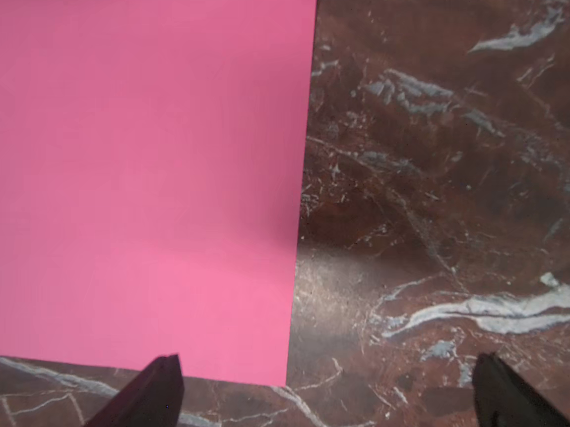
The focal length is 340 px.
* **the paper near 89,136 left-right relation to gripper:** left
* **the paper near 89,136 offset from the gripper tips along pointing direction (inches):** 3
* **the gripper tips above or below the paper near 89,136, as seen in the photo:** below
